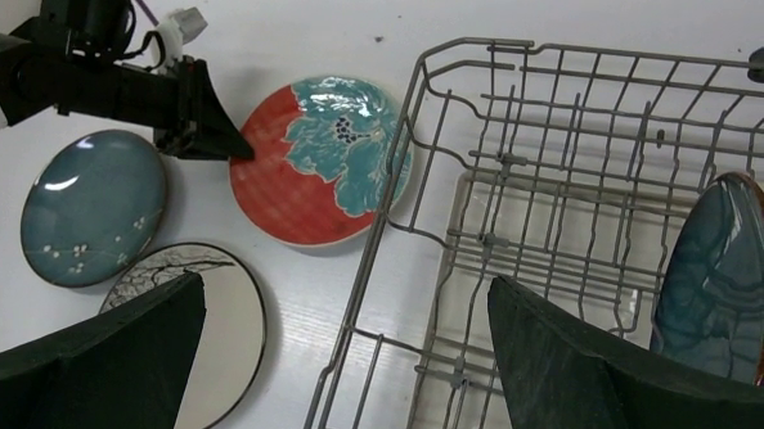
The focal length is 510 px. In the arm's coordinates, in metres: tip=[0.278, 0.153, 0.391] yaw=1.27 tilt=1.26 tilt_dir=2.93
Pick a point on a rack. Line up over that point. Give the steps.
Rack: pixel (574, 156)
Spot straight below the gripper: (452, 375)
Offset right in the image ≈ 0.126 m
Offset up in the image ≈ 0.198 m
Image right, in the arm's axes = (cos(yaw), sin(yaw)) = (cos(1.27), sin(1.27)) = (0.296, 0.955)
Image up, in the arm's axes = (-sin(yaw), cos(yaw)) = (-0.955, 0.296)
Move = offset right · image right + offset up · image up = 0.126 · (0.296, 0.955) + 0.198 · (-0.955, 0.296) = (-0.152, 0.179) m
New position = tip + move = (0.278, 0.153) + (-0.152, 0.179) = (0.126, 0.332) m
Distance to move = √((-0.152)² + 0.179²) = 0.235 m
Already lined up (within 0.02 m)? 0.235 ≥ 0.02, so no
